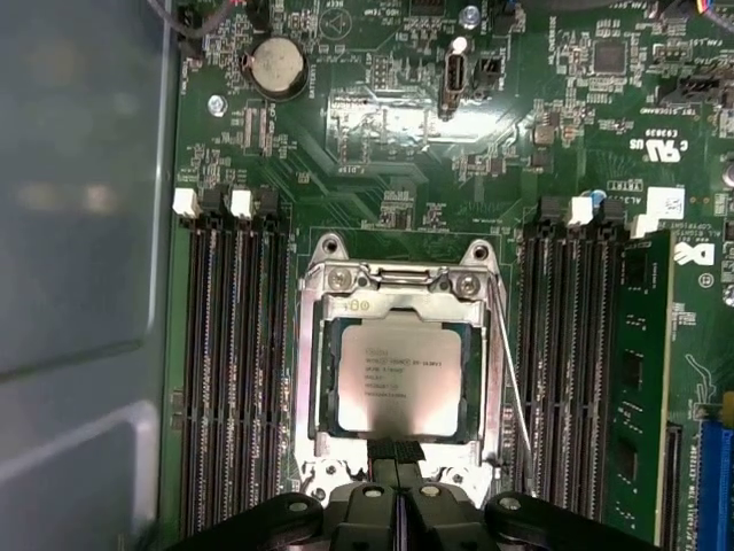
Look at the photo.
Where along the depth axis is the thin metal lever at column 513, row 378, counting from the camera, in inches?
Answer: About 6.5 in
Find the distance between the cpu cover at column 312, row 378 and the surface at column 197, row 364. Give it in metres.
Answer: About 0.044 m
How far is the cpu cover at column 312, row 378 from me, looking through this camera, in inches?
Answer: About 6.7 in
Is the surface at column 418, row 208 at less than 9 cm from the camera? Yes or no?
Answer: No
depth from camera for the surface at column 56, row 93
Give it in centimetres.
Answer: About 11.8 cm
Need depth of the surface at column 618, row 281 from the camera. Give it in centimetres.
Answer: About 16.0 cm
